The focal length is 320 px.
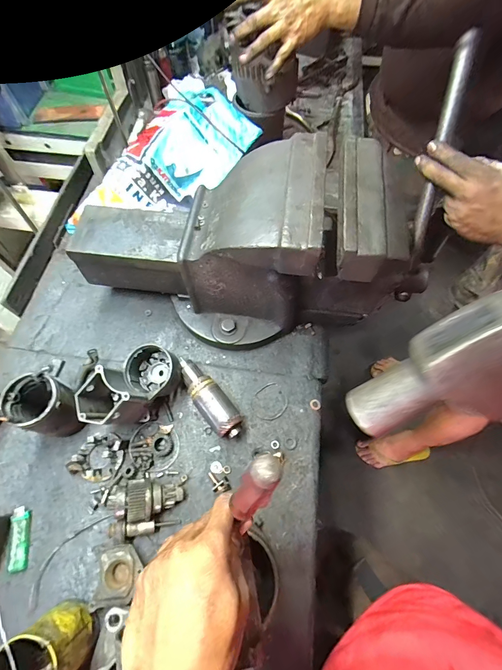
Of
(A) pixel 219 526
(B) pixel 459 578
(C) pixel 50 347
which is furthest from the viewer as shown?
(B) pixel 459 578

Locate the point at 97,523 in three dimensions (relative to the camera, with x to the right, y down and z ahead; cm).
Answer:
(-22.6, 27.8, 46.7)

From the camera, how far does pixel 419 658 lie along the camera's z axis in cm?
33.6

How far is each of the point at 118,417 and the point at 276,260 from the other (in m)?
0.31

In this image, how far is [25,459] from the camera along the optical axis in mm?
507

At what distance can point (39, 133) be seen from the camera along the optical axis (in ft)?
3.17

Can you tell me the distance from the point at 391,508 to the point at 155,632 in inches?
64.95

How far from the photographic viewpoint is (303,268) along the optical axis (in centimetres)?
37.6

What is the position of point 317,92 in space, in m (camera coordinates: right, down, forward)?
(0.185, -0.669, 0.877)

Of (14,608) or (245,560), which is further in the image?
(14,608)

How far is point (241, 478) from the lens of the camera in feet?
1.65

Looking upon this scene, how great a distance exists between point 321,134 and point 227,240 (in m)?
0.20

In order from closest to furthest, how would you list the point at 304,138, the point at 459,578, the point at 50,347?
the point at 304,138 < the point at 50,347 < the point at 459,578

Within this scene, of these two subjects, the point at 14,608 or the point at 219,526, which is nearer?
the point at 219,526

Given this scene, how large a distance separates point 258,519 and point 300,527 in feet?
0.21

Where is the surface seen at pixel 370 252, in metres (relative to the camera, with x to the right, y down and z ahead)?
(0.130, -0.089, 0.346)

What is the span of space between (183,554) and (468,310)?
0.25 m

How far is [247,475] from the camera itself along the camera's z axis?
1.640 ft

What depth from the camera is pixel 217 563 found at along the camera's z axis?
23.1cm

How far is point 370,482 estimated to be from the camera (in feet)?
5.16

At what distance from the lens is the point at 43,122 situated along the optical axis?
0.96 meters

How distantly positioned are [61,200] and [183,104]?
0.32 m

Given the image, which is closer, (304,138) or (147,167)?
(304,138)
